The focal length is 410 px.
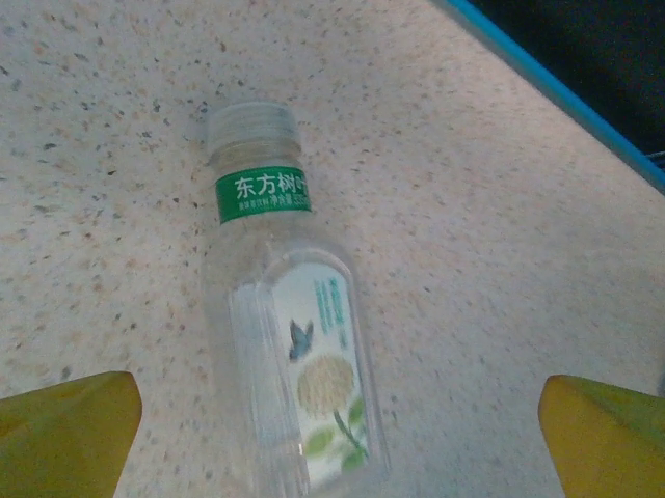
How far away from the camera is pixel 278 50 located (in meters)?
0.212

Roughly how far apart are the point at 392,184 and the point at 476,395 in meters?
0.156

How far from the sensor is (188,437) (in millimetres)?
183

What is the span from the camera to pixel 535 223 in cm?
31.4

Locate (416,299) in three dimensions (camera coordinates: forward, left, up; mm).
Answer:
(252, -52, -32)

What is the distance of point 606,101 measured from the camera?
36.5 centimetres

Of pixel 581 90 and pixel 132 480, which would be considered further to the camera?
pixel 581 90

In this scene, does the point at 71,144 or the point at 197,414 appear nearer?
the point at 71,144

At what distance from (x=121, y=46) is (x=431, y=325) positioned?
0.223m

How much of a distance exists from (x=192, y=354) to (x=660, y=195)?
1.581 ft

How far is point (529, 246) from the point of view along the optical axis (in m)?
0.309

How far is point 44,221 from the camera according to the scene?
15.9 centimetres

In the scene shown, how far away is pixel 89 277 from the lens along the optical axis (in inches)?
6.55

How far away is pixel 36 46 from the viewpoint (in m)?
0.160

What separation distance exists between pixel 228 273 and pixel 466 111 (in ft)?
0.675

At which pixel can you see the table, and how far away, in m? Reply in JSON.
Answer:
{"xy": [499, 208], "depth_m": 0.293}

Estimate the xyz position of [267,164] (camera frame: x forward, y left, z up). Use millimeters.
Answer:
(163, 26, 34)

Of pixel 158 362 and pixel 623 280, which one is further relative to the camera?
pixel 623 280
